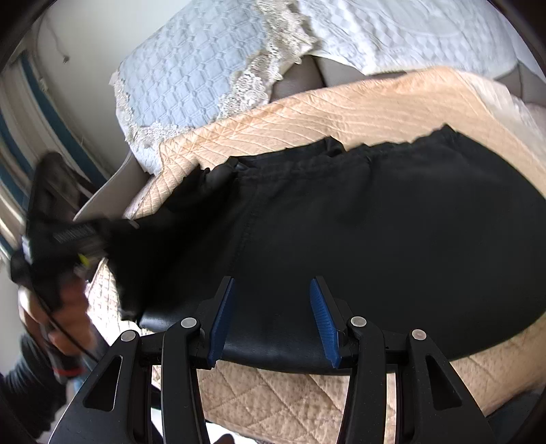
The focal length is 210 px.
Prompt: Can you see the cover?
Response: Yes.

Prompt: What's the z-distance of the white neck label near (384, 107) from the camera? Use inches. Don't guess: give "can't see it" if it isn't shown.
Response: can't see it

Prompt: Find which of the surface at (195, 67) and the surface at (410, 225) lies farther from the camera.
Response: The surface at (195, 67).

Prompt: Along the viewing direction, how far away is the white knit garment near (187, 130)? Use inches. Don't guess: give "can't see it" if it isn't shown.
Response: can't see it

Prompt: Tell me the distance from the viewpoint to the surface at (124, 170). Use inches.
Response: 25.5 inches.

